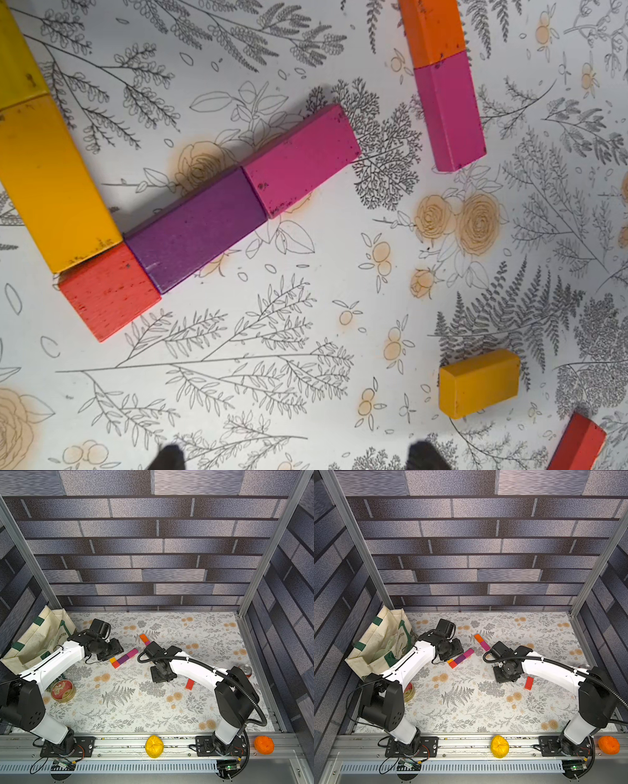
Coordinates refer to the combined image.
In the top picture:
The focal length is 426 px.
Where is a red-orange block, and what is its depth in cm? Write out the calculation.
Pixel: (107, 291)
Endpoints: (89, 260), (131, 321)
Apparent size = sqrt((131 - 89)^2 + (321 - 260)^2) = 74 px
Actual size: about 3.0 cm
Distance from the camera = focal length * actual size / apparent size = 426 * 3.0 / 74 = 17.3 cm
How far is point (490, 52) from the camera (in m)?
0.273
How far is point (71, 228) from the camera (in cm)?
17.0
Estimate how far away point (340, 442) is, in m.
0.259
